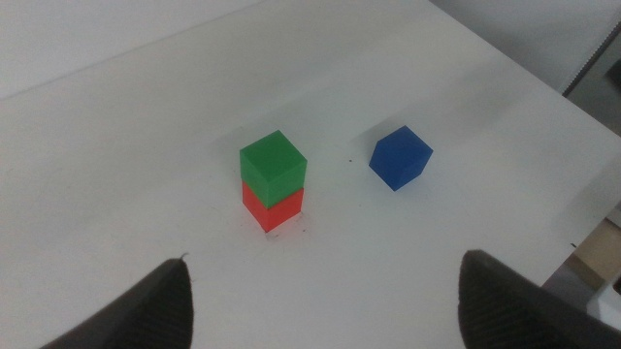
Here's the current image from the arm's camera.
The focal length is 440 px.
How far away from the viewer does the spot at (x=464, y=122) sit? 65.1 cm
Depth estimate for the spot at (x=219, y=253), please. 49.0 cm
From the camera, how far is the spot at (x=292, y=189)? 47.8 cm
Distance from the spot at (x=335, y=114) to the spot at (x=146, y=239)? 30.9 cm
